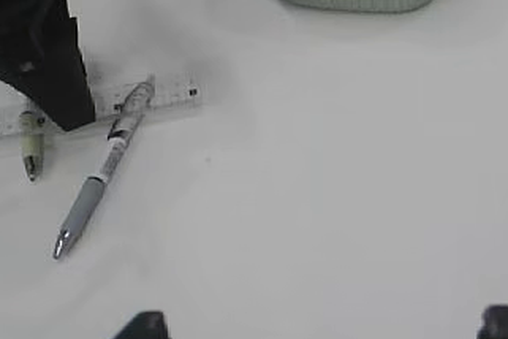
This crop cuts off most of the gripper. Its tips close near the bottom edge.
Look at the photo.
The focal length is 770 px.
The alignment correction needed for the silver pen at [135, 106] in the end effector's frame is 11.4 centimeters to the left and 10.3 centimeters down.
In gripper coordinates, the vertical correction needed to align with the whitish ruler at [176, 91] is 9.6 centimeters down.
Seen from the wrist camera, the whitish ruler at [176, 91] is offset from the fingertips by 8.8 centimeters to the left.
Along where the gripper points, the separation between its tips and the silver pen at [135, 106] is 39.0 centimeters.
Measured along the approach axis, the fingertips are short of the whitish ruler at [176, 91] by 40.1 centimeters.
